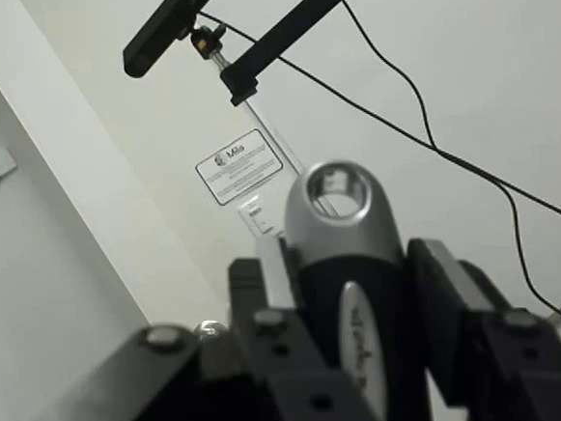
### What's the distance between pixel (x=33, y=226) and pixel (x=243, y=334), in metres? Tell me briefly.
Roughly 1.67 m.

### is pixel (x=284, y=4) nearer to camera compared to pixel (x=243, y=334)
No

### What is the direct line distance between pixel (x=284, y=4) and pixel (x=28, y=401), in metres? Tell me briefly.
Roughly 1.16 m.

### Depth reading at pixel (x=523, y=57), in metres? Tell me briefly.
Pixel (x=523, y=57) sits about 1.82 m away.

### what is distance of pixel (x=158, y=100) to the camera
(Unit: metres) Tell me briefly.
It's 1.74 m away.

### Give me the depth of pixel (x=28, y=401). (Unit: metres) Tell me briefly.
Estimated at 1.63 m.

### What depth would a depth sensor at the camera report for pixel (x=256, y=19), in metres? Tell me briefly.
Somewhere near 1.79 m.

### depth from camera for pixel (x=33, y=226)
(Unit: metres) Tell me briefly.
1.68 m from the camera.

